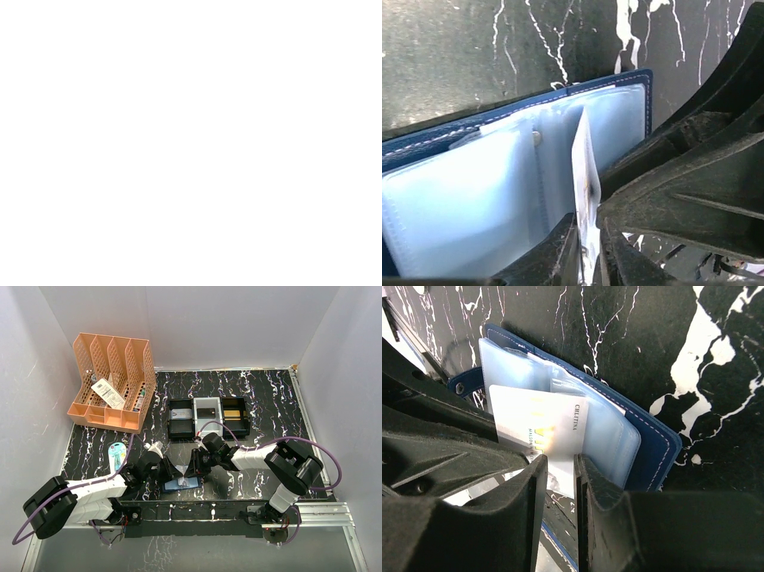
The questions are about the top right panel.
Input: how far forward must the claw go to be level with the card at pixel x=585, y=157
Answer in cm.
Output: 2.0
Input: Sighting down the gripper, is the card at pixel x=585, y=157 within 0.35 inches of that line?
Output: no
